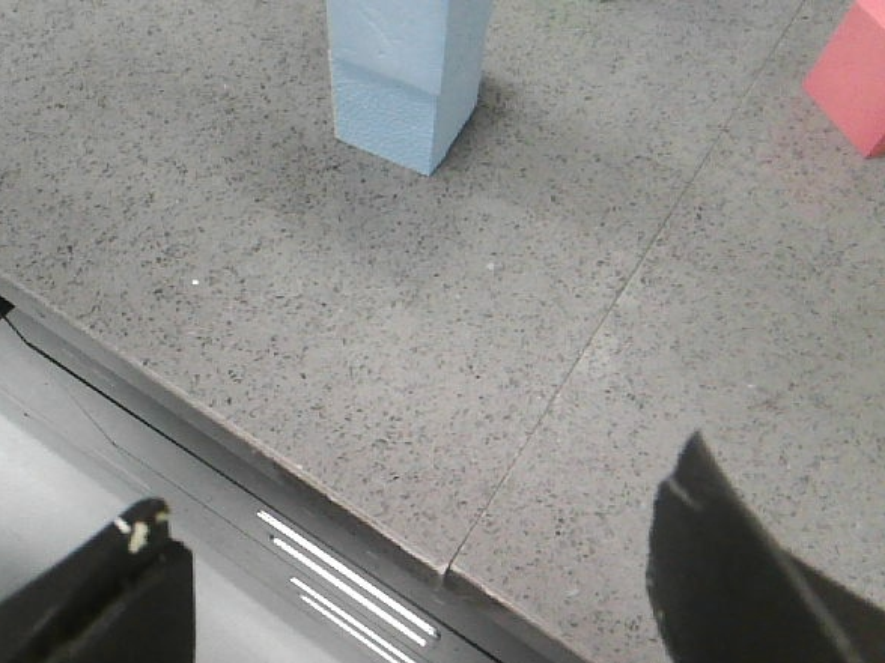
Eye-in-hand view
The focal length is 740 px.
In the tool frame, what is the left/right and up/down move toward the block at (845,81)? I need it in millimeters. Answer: Right 242mm, then up 61mm.
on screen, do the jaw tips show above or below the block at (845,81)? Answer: Below.
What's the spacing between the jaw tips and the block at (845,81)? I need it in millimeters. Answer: 426mm.
